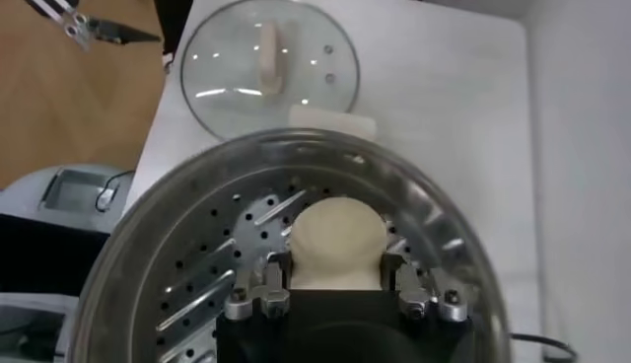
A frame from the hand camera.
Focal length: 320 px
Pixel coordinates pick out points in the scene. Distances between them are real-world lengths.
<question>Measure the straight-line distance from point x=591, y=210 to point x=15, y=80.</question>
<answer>approximately 172.8 cm</answer>
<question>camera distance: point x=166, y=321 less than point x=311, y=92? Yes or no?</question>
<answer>yes</answer>
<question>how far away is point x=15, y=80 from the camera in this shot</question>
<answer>approximately 119.8 cm</answer>
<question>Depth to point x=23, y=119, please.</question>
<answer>approximately 116.4 cm</answer>
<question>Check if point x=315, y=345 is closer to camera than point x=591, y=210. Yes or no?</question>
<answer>yes</answer>
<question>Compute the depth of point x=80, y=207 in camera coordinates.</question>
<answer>approximately 94.8 cm</answer>
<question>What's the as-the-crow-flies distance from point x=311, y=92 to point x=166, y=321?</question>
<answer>approximately 37.0 cm</answer>
